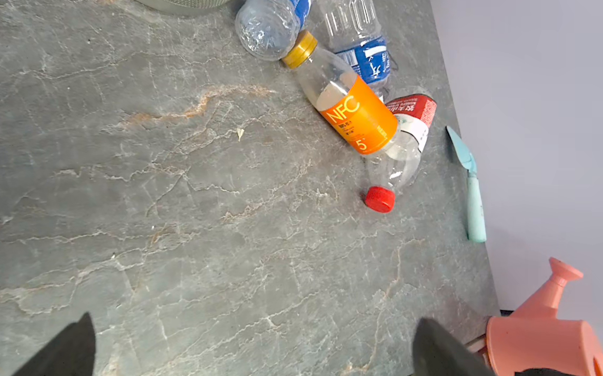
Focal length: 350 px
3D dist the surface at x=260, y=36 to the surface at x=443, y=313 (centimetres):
44.2
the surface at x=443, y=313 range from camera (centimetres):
56.4
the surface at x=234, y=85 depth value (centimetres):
34.1
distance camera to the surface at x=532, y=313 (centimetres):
64.4
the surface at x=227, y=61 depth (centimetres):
33.8
